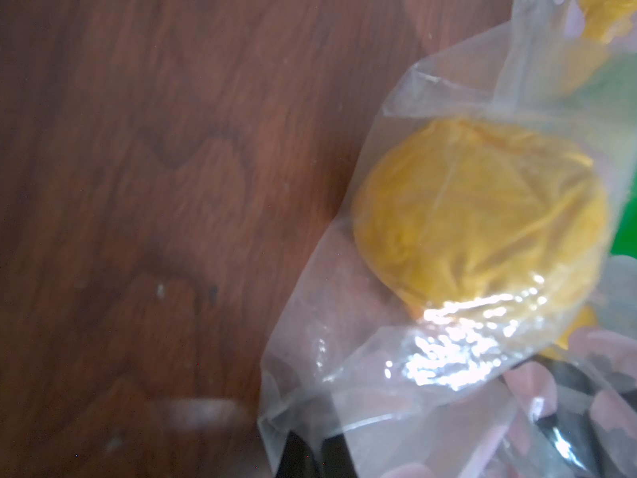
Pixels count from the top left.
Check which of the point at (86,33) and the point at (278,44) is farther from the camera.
point at (278,44)

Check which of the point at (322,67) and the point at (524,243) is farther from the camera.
point at (322,67)

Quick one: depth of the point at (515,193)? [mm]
66

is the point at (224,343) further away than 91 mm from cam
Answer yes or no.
No

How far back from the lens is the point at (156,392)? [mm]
62

